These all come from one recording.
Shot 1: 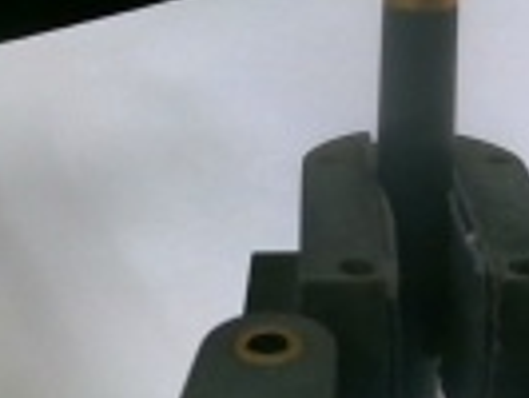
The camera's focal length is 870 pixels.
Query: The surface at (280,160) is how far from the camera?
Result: 407 mm
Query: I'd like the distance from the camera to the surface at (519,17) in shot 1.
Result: 494 mm
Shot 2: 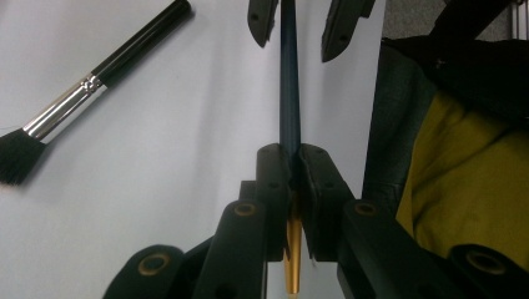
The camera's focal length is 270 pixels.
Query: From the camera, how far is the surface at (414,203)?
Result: 243 mm
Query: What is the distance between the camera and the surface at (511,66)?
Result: 238 mm
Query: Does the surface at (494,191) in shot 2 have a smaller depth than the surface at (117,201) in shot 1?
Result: yep
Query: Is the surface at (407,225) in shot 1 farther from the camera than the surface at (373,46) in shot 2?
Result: nope
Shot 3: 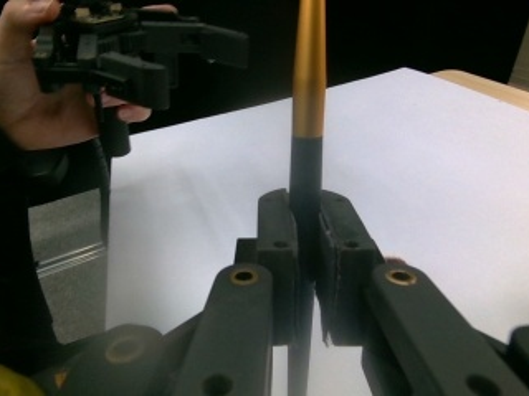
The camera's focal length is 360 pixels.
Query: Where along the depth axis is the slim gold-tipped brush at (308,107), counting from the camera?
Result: 77 mm
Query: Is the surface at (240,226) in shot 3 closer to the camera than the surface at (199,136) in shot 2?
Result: nope
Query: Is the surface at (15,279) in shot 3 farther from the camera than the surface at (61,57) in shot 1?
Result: nope
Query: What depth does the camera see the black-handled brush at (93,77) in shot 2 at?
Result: 152 mm
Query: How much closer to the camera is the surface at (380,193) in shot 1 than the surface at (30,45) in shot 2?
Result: 84 mm
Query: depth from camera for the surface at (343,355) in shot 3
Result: 214 mm
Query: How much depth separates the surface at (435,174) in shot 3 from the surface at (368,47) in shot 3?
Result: 594 mm
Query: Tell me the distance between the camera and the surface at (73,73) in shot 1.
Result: 511 mm
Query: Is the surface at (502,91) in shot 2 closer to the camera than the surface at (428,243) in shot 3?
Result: yep
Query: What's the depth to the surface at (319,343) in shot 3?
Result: 221 mm
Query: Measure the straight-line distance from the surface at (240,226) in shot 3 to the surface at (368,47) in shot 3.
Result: 810 mm
